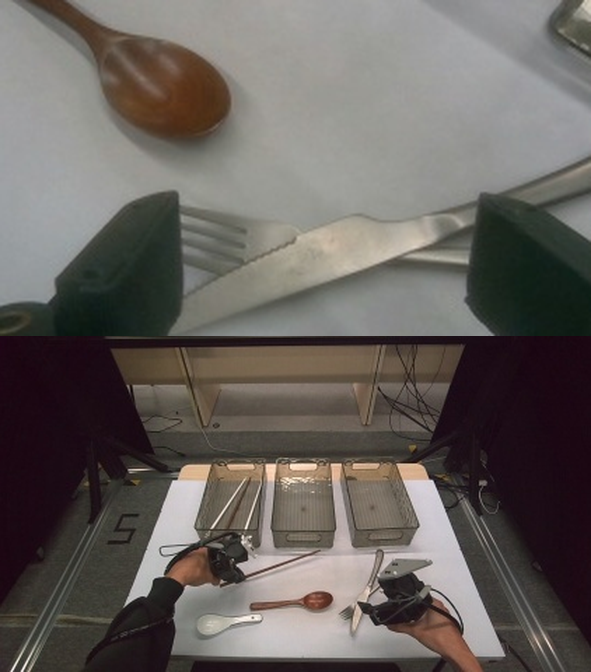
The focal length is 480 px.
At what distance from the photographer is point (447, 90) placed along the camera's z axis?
210 mm

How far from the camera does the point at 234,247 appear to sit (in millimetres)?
177

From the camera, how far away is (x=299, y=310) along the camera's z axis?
17.1 centimetres

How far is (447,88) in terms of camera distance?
21.1 centimetres

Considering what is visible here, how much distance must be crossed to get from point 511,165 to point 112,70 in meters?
0.168

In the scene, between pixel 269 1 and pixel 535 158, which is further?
pixel 269 1

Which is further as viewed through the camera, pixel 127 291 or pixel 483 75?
pixel 483 75

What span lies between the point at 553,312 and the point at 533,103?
156mm

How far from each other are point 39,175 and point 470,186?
6.90 inches

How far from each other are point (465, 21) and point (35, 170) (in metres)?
0.202

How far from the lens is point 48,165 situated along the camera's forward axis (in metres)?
0.194

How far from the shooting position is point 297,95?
0.209 metres

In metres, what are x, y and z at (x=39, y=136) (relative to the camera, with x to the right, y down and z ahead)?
(-0.109, -0.013, 0.199)

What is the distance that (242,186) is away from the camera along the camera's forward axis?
19.1 centimetres

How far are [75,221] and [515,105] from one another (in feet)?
0.622

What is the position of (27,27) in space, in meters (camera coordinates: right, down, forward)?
(-0.126, -0.066, 0.222)

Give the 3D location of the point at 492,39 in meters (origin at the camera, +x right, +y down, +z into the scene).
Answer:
(0.090, -0.058, 0.222)

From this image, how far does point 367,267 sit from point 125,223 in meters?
0.108

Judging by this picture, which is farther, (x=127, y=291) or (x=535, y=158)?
(x=535, y=158)

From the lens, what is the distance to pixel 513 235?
84 millimetres

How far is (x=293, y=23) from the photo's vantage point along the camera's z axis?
0.225 metres

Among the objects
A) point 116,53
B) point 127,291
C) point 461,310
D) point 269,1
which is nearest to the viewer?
point 127,291

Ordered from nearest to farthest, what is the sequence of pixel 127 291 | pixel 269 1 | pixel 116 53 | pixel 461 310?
pixel 127 291 → pixel 461 310 → pixel 116 53 → pixel 269 1
